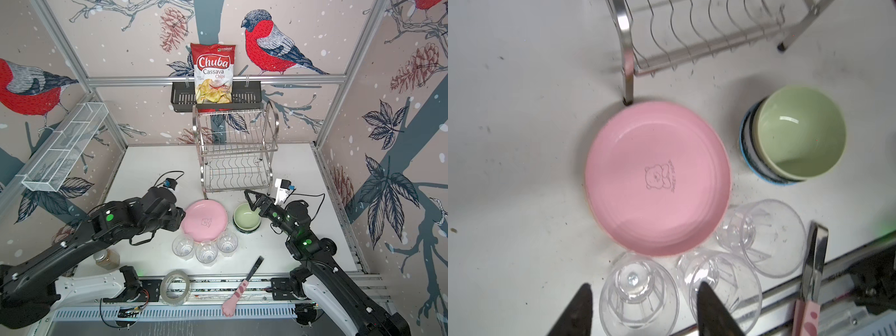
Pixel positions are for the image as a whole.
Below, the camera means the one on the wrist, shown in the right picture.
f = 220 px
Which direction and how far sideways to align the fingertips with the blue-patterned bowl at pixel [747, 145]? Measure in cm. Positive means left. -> -14.5
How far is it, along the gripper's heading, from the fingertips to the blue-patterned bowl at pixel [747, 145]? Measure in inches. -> 8.6
